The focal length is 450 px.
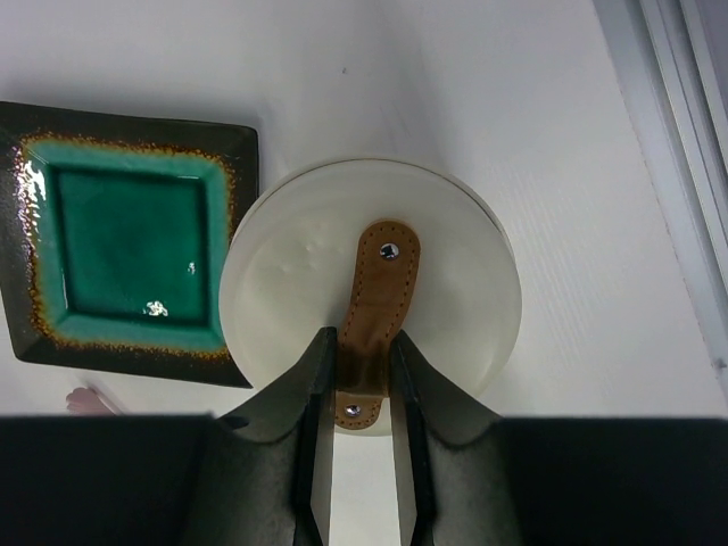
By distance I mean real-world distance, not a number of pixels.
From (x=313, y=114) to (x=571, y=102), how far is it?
17.6cm

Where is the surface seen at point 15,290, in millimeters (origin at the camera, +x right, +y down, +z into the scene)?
(-282, 10, 351)

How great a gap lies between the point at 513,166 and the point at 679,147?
0.114m

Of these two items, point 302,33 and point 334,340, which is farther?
point 302,33

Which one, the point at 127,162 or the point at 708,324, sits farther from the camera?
the point at 708,324

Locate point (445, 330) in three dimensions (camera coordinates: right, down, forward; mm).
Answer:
(26, 18, 151)

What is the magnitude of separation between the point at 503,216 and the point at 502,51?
0.110m

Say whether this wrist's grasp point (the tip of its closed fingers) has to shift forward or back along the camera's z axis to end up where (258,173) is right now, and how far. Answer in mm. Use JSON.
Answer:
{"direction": "forward", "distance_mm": 162}

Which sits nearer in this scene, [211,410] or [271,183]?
[271,183]

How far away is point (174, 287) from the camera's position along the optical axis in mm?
353

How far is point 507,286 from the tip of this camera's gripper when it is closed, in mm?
51

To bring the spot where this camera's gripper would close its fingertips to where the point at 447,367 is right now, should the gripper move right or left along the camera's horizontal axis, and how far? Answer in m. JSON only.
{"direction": "right", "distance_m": 0.030}

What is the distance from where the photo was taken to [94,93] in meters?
0.316

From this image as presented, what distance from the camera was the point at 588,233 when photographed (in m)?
0.325

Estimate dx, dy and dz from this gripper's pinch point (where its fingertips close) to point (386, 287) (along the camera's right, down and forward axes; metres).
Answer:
(0.007, -0.017, -0.012)

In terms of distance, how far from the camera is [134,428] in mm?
34

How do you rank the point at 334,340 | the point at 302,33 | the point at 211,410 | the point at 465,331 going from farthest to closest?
the point at 211,410, the point at 302,33, the point at 465,331, the point at 334,340

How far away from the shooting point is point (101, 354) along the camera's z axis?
36.7 cm

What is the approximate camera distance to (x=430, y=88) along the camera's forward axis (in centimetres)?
30.0

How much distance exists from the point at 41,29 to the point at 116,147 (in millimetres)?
93

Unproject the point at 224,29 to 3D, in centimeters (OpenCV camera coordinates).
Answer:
(-9.7, -16.7, 29.6)

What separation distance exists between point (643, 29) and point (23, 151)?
0.431m

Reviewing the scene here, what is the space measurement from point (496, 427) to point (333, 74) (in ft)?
1.009

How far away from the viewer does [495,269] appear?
14.6cm

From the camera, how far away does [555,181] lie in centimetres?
31.5

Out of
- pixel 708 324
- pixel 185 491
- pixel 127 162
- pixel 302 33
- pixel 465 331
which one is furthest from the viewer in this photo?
pixel 708 324

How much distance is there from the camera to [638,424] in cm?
3.4
